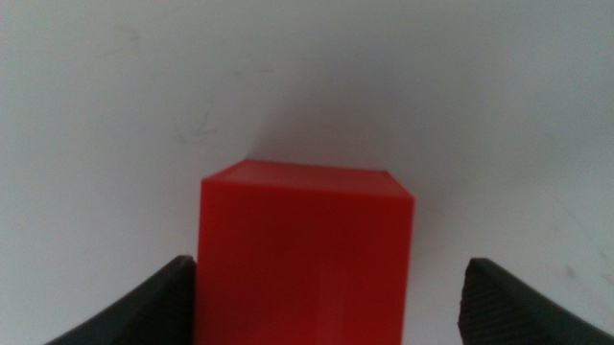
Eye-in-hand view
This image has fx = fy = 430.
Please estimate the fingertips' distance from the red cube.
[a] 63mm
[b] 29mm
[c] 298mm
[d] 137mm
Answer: b
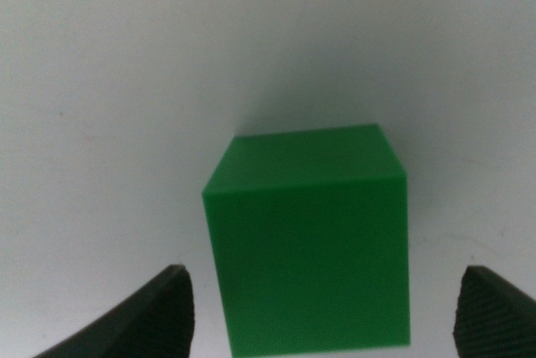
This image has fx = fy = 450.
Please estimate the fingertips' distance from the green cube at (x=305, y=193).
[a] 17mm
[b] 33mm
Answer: b
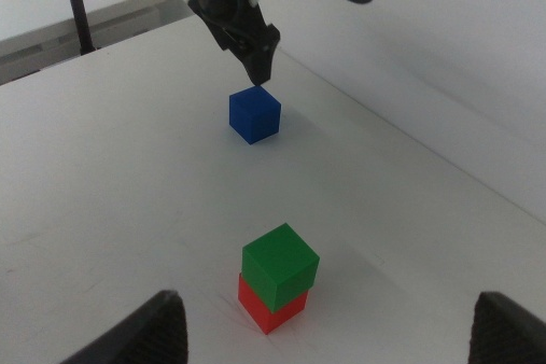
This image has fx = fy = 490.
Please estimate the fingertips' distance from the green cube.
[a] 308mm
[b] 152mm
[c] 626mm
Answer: a
